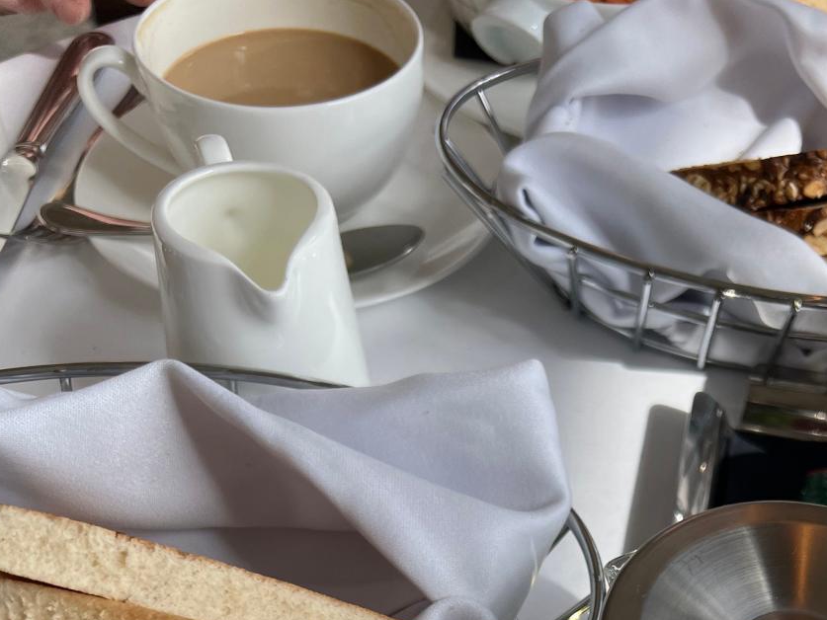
Q: is the spot at (372,502) behind the white plate at (392,204) depth-wise
Write 1 for yes and 0 for no.
A: 0
Q: what is distance of the white ceramic milk jug at (255,271) to the camera
A: Roughly 538 millimetres.
Q: Looking at this photo, what's the depth of the spot at (34,106)?
A: Roughly 666 millimetres.
Q: What distance is the spot at (446,395) from the camera at?
A: Roughly 489 millimetres.
Q: How far does the white plate at (392,204) sit from the white ceramic milk jug at (255,271)?
A: Roughly 126 millimetres.
